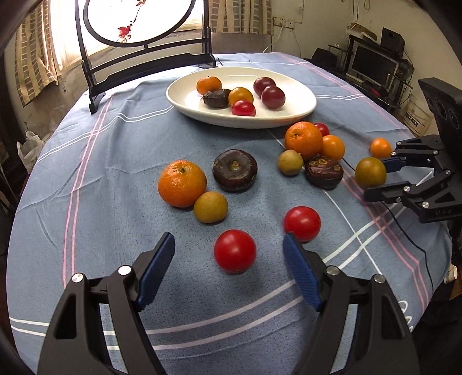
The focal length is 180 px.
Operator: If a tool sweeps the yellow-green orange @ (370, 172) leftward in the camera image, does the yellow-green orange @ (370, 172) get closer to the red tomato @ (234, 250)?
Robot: yes
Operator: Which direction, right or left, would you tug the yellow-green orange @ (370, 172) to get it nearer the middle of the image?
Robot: left
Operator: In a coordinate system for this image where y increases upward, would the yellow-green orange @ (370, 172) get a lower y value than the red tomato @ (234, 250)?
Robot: no
